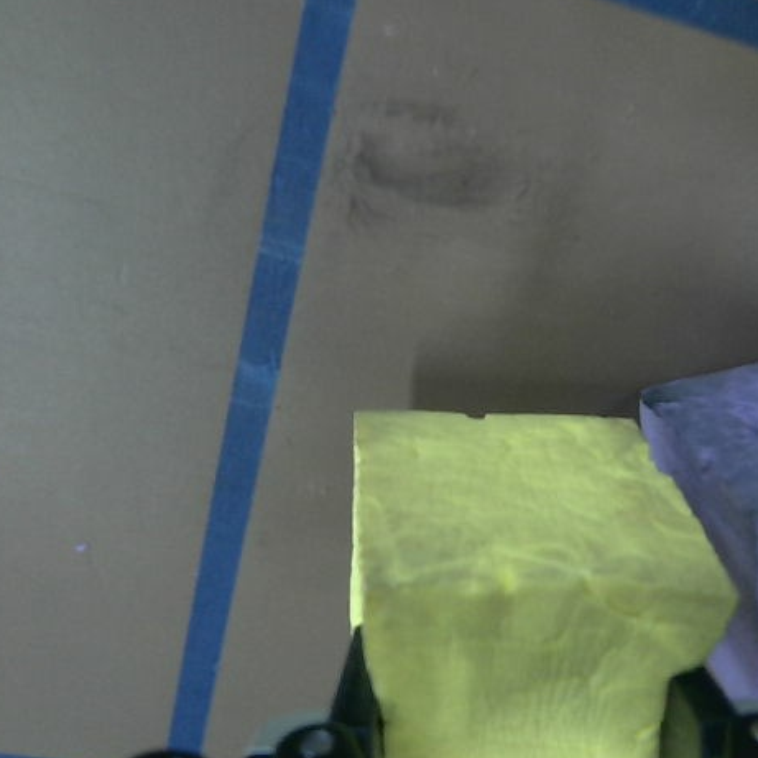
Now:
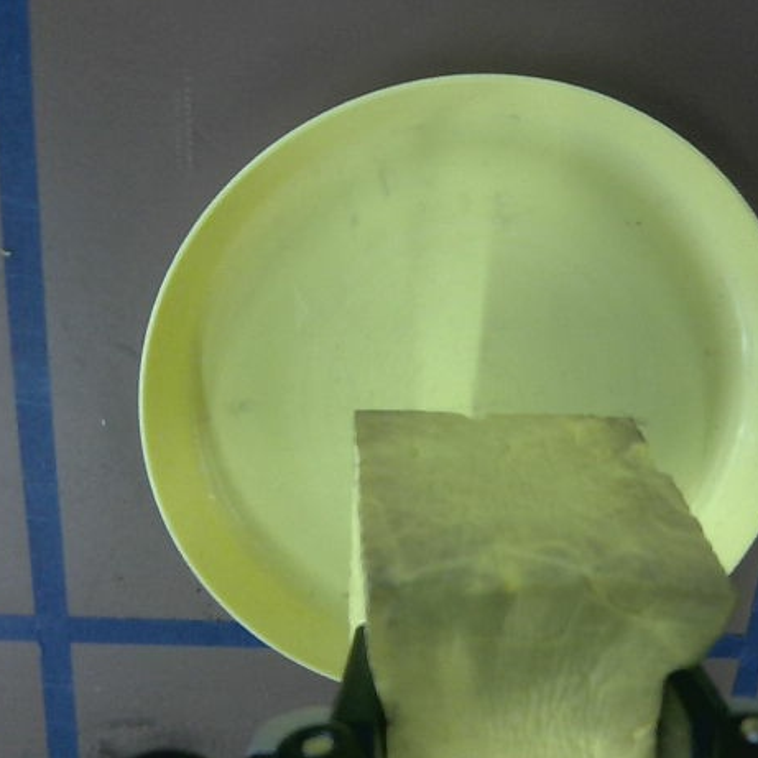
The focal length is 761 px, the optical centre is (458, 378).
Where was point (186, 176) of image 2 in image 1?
out of view
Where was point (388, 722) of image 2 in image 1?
moved
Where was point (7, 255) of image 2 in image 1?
out of view
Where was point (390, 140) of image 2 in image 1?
out of view
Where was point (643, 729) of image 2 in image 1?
moved
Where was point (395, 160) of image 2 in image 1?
out of view
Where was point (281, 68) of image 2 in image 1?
out of view
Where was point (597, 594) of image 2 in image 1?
moved
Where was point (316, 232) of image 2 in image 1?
out of view
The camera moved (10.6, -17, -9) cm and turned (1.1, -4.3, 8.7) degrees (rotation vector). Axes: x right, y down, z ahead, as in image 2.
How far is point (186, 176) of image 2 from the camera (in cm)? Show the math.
Same point in image 1: out of view, so can't triangulate
Depth ≈ 20.5 cm
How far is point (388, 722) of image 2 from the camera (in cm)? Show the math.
Same point in image 1: it moved, so can't triangulate
Depth ≈ 12.3 cm
